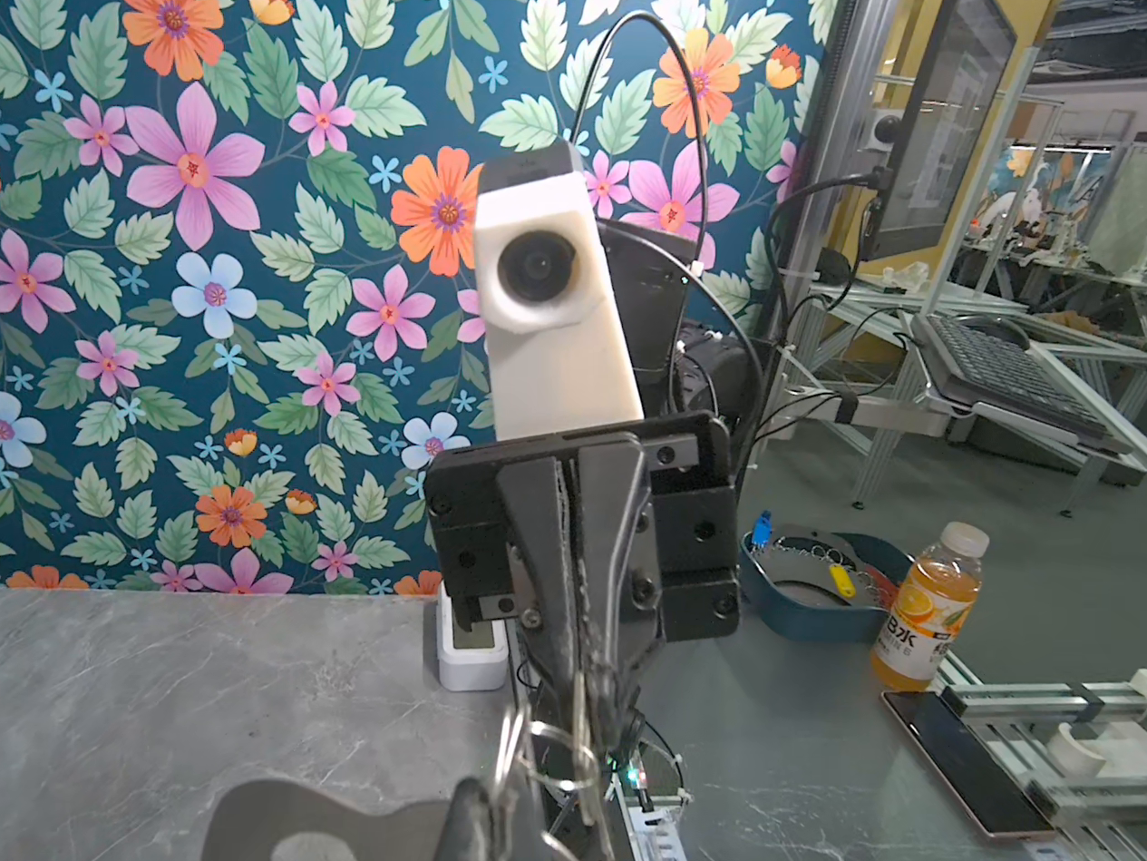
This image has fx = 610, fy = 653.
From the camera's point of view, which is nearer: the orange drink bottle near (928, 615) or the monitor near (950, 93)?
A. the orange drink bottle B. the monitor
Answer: B
